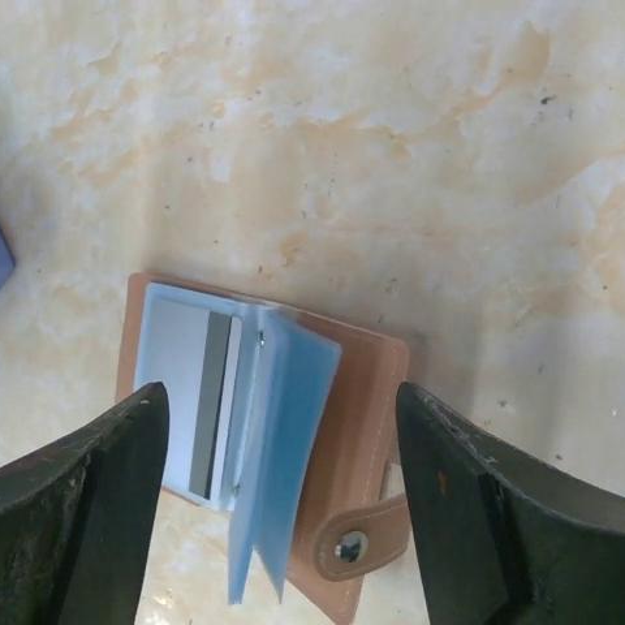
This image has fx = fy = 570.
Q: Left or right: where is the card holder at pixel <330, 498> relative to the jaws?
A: Right!
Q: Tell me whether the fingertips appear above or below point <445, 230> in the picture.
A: The fingertips appear below point <445, 230> in the picture.
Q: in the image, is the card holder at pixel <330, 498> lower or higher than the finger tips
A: In the image, the card holder at pixel <330, 498> appears lower than the finger tips.
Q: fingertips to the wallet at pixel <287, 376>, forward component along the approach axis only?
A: Around 2.6 cm forward.
